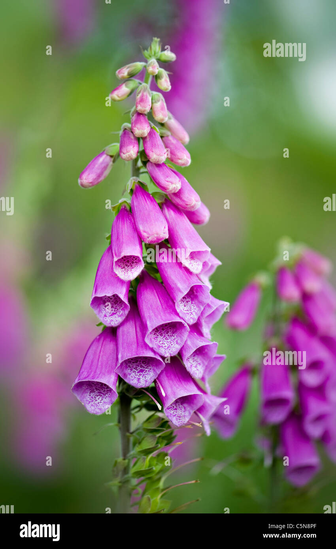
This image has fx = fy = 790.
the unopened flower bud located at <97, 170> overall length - 2.9 centimetres
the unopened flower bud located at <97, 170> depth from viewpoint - 41.2 centimetres
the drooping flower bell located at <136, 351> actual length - 4.4 centimetres
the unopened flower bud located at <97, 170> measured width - 1.1 centimetres
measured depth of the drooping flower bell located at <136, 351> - 39.3 centimetres
